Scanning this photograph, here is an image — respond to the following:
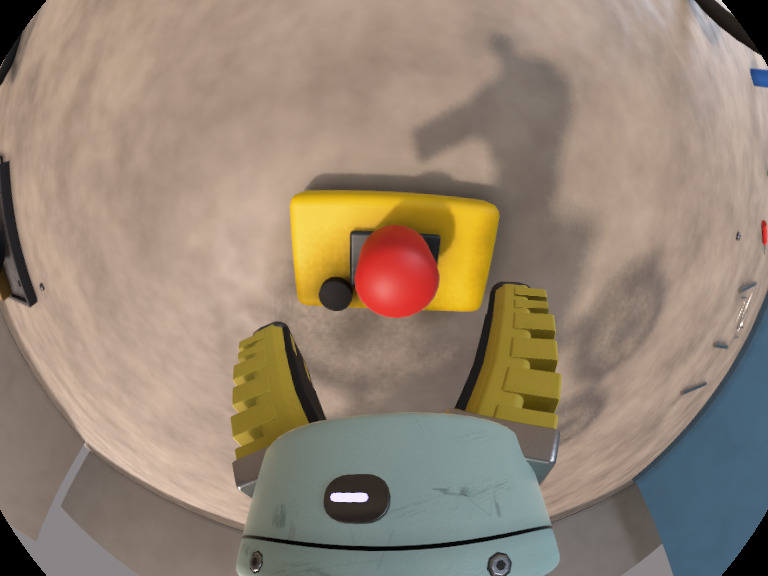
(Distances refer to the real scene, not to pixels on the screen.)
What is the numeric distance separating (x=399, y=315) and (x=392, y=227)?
3.18 inches

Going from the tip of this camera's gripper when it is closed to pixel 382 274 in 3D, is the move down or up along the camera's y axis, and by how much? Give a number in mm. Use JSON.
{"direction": "up", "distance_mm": 33}

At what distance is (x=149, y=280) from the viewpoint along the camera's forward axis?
0.331 meters

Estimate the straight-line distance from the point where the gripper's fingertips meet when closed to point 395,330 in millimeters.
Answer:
255

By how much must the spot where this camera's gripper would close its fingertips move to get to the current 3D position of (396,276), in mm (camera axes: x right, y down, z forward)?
(6, -31, 82)

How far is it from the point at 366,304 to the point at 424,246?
0.068 meters

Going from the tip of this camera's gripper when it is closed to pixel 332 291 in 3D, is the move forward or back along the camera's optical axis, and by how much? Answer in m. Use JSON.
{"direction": "forward", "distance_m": 0.156}

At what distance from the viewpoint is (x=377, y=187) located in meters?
0.281

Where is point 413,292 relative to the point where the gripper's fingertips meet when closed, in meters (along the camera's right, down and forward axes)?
(0.019, -0.019, 0.088)

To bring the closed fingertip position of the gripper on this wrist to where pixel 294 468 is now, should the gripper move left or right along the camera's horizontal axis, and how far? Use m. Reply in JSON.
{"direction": "left", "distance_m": 0.018}

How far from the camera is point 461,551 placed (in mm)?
21

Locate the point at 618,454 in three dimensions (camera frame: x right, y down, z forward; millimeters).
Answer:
(1138, 808, 754)

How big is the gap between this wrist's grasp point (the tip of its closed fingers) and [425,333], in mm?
264

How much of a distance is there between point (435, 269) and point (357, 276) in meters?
0.062

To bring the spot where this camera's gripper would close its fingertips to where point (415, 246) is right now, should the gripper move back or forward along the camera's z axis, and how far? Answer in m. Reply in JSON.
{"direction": "forward", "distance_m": 0.086}

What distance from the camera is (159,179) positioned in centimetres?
25.9

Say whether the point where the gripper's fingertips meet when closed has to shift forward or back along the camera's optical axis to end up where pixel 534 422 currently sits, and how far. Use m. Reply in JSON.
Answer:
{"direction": "back", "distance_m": 0.068}

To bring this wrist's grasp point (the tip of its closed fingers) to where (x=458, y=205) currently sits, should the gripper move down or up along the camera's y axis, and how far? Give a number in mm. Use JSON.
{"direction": "up", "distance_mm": 104}

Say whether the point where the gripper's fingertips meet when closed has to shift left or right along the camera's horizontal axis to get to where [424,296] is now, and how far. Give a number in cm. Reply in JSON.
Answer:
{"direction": "right", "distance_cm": 2.9}

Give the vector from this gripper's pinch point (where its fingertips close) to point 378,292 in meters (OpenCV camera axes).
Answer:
(-0.007, -0.019, 0.090)
